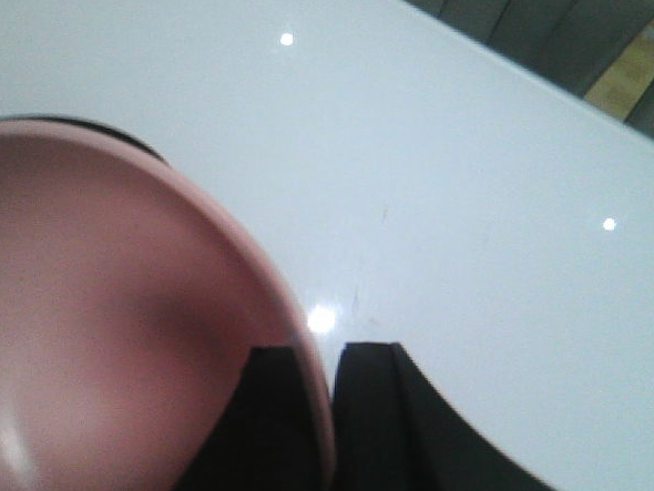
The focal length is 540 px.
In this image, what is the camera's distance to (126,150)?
0.128 metres

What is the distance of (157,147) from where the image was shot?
1.500ft

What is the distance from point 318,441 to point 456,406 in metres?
0.303

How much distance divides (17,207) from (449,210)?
0.389 meters

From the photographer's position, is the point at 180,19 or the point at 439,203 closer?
the point at 439,203

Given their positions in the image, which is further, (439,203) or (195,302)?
(439,203)

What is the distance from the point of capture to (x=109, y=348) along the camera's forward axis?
15.8 centimetres

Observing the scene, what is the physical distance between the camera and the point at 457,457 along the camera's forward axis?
7.7 cm

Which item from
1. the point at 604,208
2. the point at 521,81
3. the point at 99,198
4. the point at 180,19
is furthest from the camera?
the point at 521,81

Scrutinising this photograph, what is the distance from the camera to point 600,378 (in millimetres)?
404

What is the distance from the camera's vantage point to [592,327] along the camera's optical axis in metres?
0.430

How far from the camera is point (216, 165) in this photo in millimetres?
457

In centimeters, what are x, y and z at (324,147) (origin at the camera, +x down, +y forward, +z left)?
(-8.9, 49.5, 0.3)

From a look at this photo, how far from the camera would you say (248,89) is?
524 millimetres

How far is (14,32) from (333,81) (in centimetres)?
30.7

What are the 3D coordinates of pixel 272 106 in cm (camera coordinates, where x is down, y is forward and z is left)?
(-13.2, 51.6, 5.2)

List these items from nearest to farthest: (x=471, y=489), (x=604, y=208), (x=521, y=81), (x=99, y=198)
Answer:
(x=471, y=489)
(x=99, y=198)
(x=604, y=208)
(x=521, y=81)

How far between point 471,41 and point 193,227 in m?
0.604

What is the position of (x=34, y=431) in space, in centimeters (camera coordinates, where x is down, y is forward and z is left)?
(5.2, 15.4, 8.2)

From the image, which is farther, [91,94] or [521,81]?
[521,81]

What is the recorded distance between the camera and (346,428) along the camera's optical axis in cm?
9.3

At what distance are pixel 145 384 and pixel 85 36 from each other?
1.563 feet

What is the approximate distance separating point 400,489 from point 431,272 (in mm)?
360
